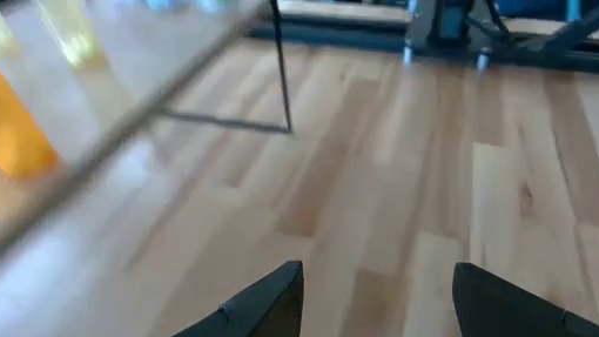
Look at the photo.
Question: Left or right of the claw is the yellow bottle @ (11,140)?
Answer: left

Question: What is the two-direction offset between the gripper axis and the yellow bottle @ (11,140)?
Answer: left 6.1 in, up 1.2 in

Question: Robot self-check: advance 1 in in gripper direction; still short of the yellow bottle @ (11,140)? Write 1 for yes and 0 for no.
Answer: 1

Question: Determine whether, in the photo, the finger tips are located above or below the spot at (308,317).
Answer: above

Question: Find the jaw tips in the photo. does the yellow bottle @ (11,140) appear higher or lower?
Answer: higher

